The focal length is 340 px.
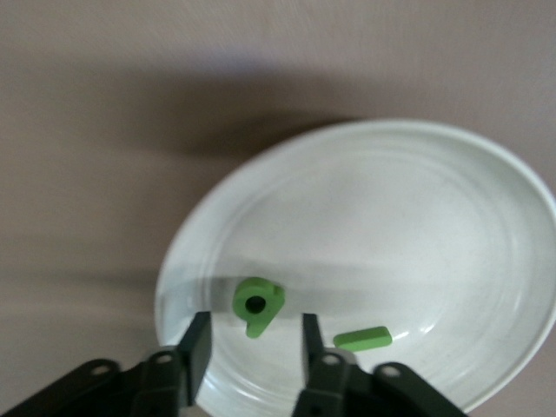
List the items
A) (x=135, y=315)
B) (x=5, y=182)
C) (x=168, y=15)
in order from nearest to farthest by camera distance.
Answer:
1. (x=168, y=15)
2. (x=5, y=182)
3. (x=135, y=315)

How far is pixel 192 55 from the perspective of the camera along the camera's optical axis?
5.27 inches

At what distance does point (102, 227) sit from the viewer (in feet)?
0.531

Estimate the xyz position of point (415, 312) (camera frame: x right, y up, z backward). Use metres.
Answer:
(0.077, -0.058, -0.190)

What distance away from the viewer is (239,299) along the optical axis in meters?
0.170

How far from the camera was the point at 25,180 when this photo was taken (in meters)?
0.150

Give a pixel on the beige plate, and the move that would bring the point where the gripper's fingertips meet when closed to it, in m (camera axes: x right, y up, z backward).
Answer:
(434, 217), offset (0.087, 0.056, -0.002)

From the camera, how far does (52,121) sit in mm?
141

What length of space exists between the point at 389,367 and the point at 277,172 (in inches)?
3.30

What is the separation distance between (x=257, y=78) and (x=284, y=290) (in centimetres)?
10.6

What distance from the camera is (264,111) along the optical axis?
14.5 centimetres

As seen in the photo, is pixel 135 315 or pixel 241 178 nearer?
pixel 241 178

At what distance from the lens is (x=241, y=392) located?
7.63 inches

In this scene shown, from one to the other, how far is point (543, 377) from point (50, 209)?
0.313 metres

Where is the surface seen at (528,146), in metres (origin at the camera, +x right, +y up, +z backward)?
(0.118, 0.030, -0.158)

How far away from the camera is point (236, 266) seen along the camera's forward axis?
169 mm

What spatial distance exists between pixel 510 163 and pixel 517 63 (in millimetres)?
46

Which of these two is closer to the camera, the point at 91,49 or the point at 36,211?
the point at 91,49
